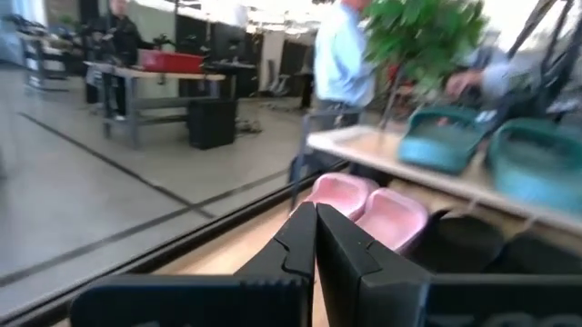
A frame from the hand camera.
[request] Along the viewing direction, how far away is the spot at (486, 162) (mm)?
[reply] 419 mm
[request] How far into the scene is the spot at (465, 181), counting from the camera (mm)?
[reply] 350 mm
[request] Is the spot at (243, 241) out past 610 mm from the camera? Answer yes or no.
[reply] no
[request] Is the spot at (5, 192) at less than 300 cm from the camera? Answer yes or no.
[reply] yes
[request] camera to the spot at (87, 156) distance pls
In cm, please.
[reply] 289.4 cm
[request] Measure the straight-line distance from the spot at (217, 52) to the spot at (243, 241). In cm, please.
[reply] 434.2 cm
